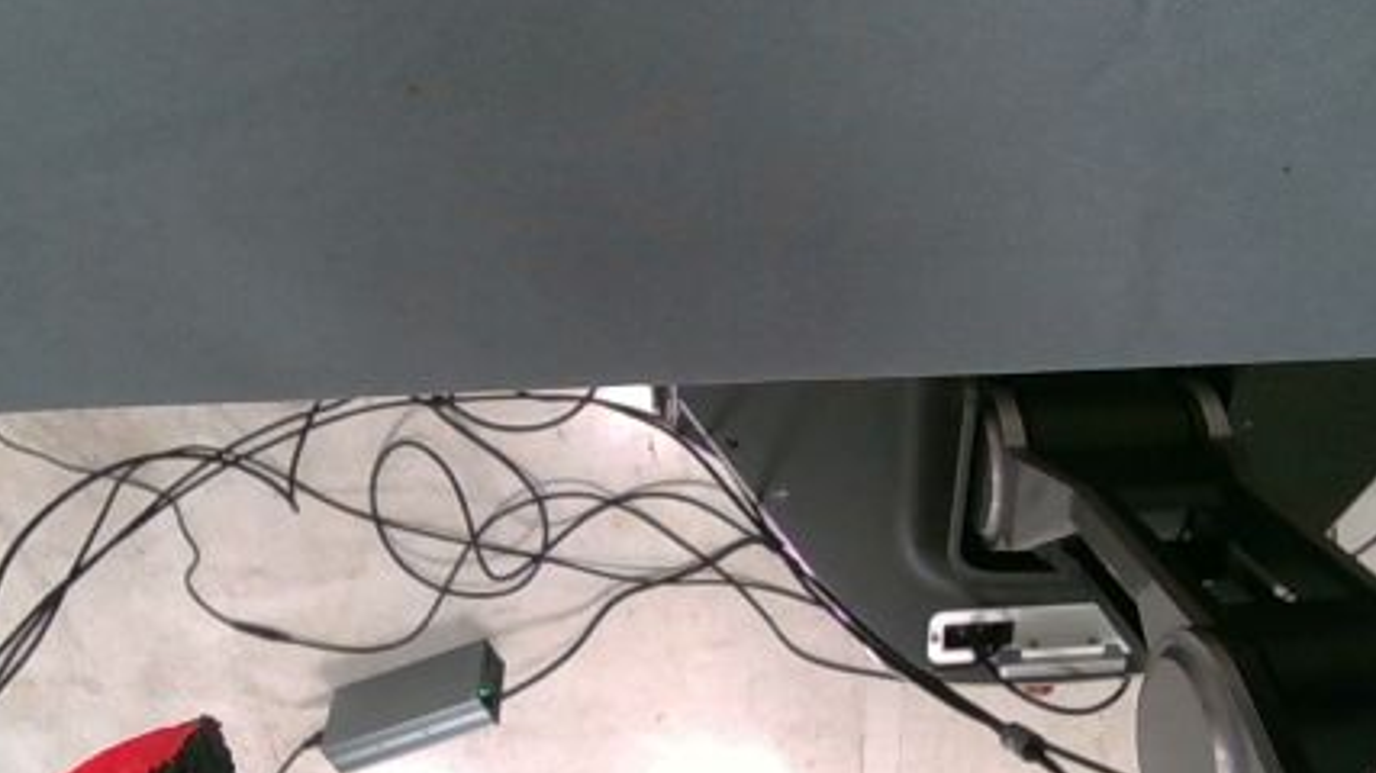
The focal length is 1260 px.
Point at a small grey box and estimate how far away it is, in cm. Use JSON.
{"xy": [436, 700], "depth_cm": 141.8}
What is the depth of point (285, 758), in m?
1.57
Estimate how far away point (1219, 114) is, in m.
0.22
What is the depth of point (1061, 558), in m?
0.86
